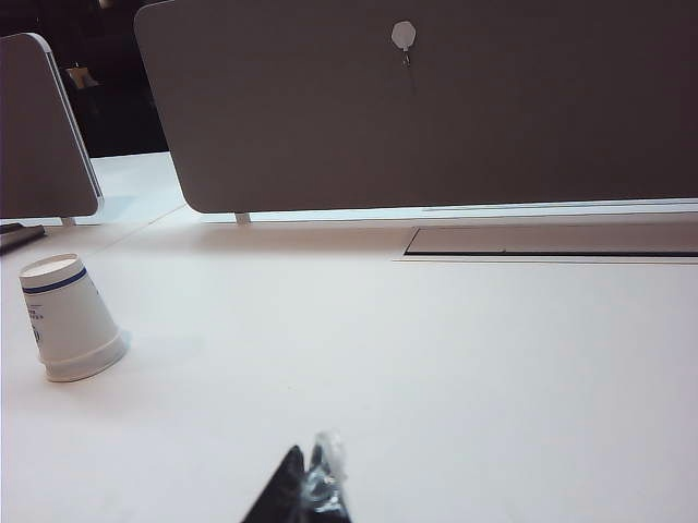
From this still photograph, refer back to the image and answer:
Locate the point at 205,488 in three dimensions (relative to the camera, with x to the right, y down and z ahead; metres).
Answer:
(-0.098, 0.150, 0.326)

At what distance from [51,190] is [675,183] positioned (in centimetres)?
101.4

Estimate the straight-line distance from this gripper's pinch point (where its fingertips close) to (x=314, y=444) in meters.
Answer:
0.27

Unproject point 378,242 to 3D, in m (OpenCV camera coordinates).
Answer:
(0.032, -0.024, 0.674)

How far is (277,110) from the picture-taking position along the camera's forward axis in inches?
28.36

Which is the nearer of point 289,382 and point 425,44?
point 289,382

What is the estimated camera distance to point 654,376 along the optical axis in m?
0.36

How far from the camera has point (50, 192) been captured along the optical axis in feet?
3.08

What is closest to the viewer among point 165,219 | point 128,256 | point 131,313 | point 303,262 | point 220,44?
point 131,313

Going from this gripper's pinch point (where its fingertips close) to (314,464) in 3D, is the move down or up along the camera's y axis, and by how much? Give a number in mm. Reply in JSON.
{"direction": "down", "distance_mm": 100}

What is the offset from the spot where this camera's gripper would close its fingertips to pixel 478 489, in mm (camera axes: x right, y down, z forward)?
(82, 99, 199)

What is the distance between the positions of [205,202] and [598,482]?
0.71m

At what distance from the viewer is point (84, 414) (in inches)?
16.47

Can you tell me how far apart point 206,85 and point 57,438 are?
1.736 feet

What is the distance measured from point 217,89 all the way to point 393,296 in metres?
0.43

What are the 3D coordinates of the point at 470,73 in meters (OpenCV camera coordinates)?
(0.143, -0.231, 0.617)

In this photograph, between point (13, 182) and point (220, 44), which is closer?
point (220, 44)

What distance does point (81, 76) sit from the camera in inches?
75.58

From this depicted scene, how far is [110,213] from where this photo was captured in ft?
3.37

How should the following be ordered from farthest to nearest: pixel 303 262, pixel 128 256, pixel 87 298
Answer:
pixel 128 256 → pixel 303 262 → pixel 87 298

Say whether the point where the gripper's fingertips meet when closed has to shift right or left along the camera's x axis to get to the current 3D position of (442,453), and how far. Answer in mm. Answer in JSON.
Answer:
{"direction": "right", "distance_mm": 65}

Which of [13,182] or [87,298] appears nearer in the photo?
[87,298]

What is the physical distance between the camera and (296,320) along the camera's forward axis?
20.10 inches

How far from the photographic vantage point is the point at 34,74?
2.729 ft

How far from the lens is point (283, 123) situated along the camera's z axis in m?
0.73

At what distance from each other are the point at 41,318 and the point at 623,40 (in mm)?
658

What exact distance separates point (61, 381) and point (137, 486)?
7.45 inches
